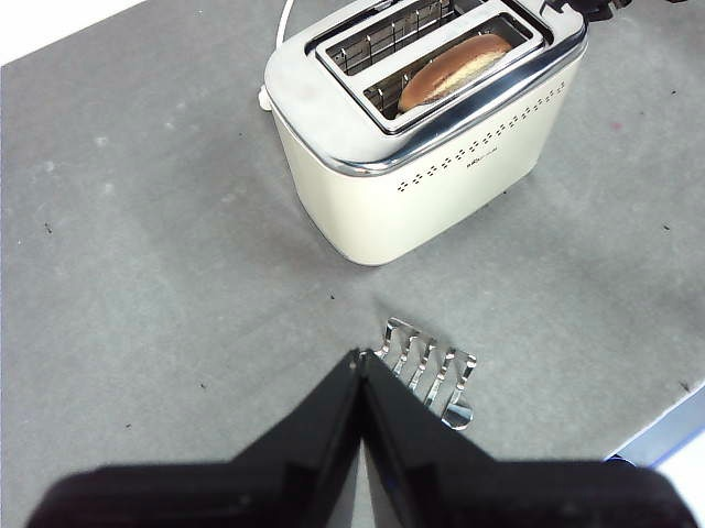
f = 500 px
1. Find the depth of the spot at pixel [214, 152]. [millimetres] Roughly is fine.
587 millimetres.
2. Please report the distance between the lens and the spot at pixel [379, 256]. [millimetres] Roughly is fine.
480 millimetres.
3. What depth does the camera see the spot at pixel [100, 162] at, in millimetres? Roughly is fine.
589 millimetres.
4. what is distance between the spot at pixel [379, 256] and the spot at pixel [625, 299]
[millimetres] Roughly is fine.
241 millimetres.
